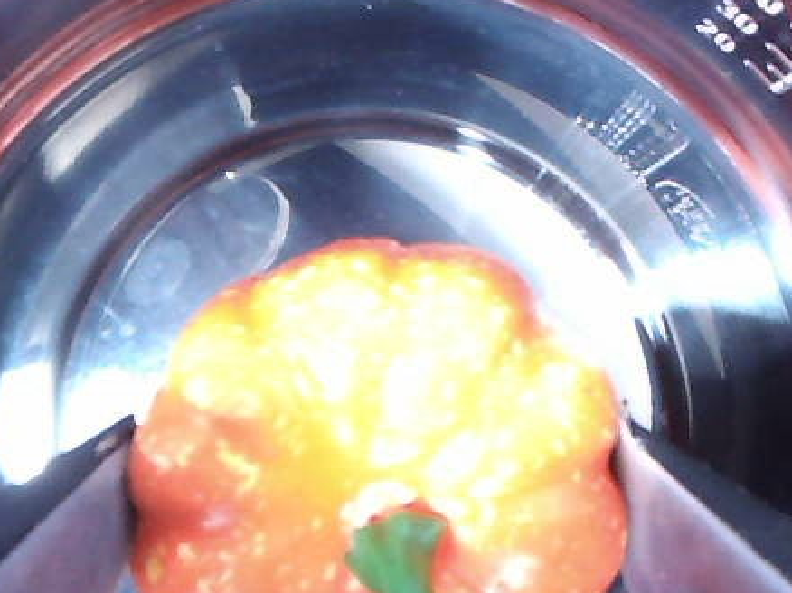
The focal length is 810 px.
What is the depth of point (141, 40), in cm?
15.3
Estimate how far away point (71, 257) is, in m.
0.18
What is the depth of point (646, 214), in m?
0.18
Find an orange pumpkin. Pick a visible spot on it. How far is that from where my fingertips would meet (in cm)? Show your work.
Where the fingertips would meet: at (373, 434), depth: about 13.4 cm
Orange pumpkin: at (378, 445), depth: about 11.3 cm
Forward = object depth - fingertip depth = 11.3 - 13.4 = -2.1 cm
Right of the fingertips: about 0.1 cm
Down from the fingertips: about -0.3 cm
Total distance = sqrt(forward^2 + right^2 + down^2) = sqrt((-2.1)^2 + 0.1^2 + (-0.3)^2) = 2.1 cm
